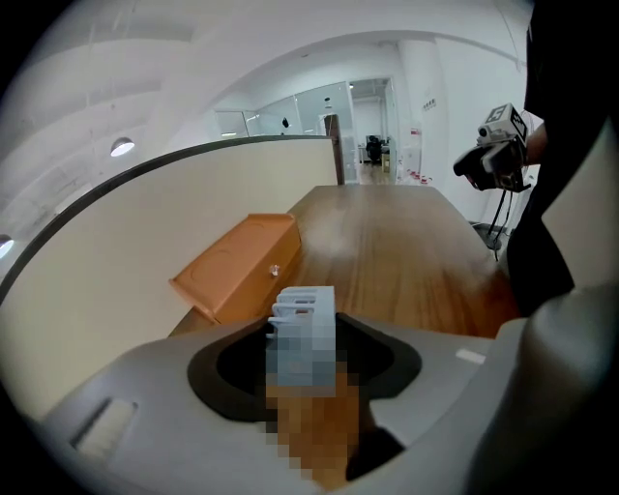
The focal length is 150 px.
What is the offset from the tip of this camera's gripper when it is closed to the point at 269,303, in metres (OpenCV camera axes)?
(-0.071, 0.046, 0.124)

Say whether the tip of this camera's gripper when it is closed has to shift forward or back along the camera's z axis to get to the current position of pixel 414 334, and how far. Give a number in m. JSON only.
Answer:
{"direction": "back", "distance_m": 0.059}

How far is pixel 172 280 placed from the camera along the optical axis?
7.75 inches

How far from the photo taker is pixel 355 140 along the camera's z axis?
293.5cm

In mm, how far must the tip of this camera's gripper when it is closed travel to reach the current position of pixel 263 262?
143

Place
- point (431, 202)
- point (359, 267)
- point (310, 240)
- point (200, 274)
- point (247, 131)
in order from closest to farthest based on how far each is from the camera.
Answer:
point (200, 274)
point (359, 267)
point (310, 240)
point (431, 202)
point (247, 131)

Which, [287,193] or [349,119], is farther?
[349,119]

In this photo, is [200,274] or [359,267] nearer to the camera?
[200,274]

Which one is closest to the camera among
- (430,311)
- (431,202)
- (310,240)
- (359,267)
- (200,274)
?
(430,311)

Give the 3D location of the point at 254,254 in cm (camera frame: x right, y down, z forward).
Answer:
(-8.5, 1.6, 23.2)

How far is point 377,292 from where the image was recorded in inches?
8.34

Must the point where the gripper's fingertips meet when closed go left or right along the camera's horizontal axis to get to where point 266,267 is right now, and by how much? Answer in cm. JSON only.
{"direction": "left", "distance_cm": 7.4}

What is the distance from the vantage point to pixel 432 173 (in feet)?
4.868

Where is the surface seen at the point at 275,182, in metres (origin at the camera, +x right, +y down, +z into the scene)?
(-0.105, -0.211, 0.462)

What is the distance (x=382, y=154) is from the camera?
408.6cm

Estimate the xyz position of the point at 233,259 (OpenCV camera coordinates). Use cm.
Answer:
(-12.2, 2.5, 22.9)

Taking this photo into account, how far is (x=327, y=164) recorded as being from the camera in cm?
94.0

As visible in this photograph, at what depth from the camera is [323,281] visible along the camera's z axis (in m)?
0.251

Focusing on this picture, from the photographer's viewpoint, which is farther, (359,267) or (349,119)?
(349,119)

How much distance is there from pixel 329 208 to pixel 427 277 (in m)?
0.368

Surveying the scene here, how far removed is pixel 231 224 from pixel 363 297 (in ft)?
1.057

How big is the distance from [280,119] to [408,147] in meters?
3.154

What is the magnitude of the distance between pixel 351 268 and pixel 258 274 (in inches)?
6.48

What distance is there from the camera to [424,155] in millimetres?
1702

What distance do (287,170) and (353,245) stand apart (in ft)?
1.287

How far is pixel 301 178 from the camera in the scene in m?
0.621

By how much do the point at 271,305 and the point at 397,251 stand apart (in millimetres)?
266
